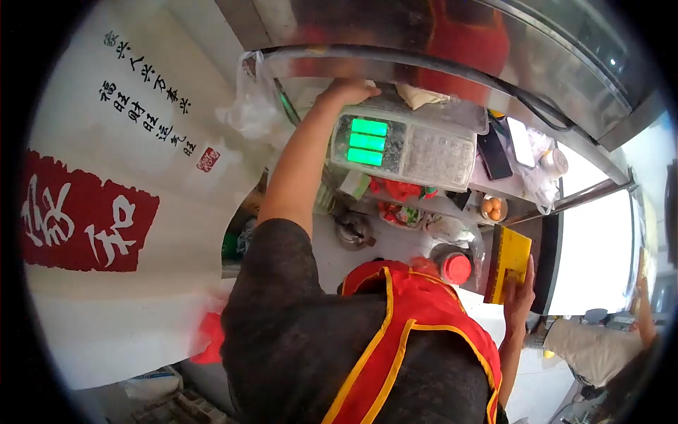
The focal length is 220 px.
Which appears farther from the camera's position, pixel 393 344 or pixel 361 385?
pixel 393 344

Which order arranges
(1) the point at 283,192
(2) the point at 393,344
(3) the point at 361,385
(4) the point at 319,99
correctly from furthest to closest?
(4) the point at 319,99 → (1) the point at 283,192 → (2) the point at 393,344 → (3) the point at 361,385

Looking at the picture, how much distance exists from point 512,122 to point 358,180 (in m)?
0.564

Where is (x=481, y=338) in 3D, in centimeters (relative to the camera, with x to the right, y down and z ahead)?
(15.6, 15.0, 19.8)

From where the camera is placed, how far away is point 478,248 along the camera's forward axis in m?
0.896

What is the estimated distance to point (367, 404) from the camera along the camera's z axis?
4.66 inches

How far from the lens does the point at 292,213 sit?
0.296 meters

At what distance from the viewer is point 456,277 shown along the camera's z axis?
98.6 centimetres

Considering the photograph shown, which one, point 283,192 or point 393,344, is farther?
point 283,192

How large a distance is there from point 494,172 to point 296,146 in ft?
1.513

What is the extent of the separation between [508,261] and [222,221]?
979 mm

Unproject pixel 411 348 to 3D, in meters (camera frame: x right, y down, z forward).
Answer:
(0.059, 0.134, 0.183)

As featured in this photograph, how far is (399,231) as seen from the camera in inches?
49.11

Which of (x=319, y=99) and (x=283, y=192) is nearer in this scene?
(x=283, y=192)

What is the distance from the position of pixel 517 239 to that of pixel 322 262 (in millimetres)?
1139

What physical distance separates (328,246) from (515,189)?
1.054 metres

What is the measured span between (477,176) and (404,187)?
35.9 cm

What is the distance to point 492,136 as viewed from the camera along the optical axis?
1.493ft

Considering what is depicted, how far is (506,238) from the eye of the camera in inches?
16.21

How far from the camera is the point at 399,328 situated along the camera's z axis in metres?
0.200

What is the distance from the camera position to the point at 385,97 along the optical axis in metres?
0.407

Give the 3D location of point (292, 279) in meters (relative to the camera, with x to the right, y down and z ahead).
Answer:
(-0.062, 0.066, 0.209)

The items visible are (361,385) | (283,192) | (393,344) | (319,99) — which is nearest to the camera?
(361,385)
